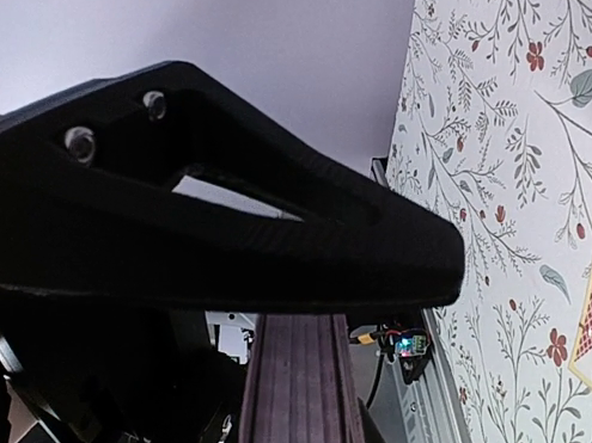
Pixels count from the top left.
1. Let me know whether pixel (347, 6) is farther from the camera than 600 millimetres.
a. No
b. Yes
a
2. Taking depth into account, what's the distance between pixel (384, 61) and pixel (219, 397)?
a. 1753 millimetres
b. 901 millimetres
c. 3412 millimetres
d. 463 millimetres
d
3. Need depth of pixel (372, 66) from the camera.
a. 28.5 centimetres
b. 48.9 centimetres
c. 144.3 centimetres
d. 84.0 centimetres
b
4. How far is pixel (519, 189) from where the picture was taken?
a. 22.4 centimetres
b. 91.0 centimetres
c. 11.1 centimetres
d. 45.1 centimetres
a
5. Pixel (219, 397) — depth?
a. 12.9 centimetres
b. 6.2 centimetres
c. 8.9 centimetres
a
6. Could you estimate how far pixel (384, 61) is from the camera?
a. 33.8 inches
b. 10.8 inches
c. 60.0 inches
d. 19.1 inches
d
